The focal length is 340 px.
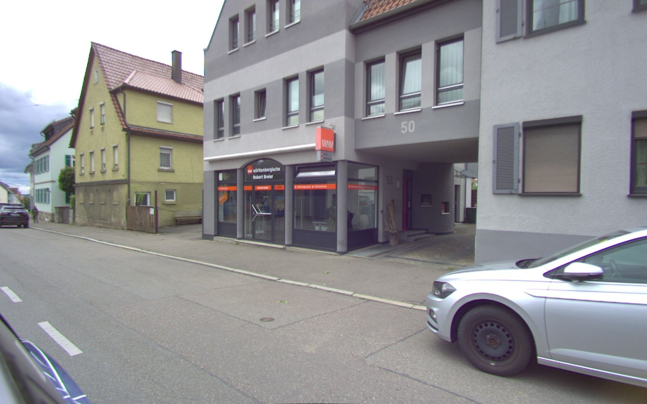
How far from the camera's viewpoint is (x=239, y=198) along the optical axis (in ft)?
42.8

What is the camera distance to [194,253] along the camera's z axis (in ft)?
37.2

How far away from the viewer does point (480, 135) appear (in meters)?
7.24

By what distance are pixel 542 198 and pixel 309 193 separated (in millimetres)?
11403

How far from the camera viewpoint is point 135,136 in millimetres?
20313

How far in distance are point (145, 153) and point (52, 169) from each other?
17120 millimetres

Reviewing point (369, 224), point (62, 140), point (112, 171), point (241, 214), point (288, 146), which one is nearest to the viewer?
point (288, 146)

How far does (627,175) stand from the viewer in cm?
580

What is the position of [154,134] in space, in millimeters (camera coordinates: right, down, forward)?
(-10103, -3990, 20751)

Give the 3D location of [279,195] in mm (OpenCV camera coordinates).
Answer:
(-2069, -291, 17683)

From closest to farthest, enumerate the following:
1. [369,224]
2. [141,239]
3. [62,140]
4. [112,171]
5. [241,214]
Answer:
[369,224] → [241,214] → [141,239] → [112,171] → [62,140]

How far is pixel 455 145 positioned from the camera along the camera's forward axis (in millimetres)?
9340

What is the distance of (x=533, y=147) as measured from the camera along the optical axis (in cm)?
676

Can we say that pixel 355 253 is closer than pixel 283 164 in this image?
Yes

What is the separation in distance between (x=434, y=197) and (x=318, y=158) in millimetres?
5892

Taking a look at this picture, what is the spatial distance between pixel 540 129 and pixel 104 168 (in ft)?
78.0

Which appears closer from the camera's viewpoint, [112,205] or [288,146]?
[288,146]

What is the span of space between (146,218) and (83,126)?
39.8 feet

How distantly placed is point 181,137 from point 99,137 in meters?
5.71

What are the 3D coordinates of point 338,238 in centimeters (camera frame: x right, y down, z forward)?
(60, 108, 995)

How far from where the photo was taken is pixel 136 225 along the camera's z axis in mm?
18827

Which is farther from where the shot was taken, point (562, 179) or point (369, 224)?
point (369, 224)

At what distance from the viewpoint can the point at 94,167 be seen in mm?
23263
